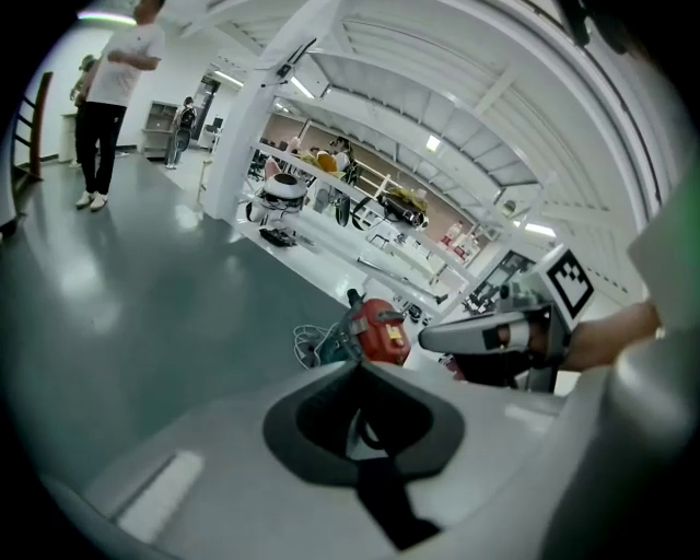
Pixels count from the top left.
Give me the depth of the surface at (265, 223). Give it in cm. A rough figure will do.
Around 182 cm.

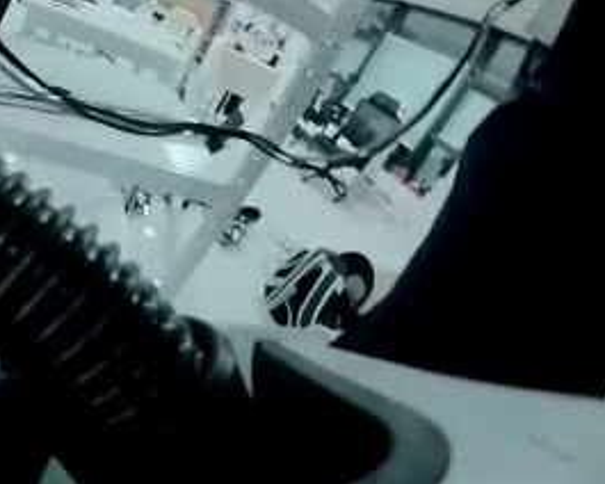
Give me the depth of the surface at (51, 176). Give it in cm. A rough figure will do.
Around 100 cm.

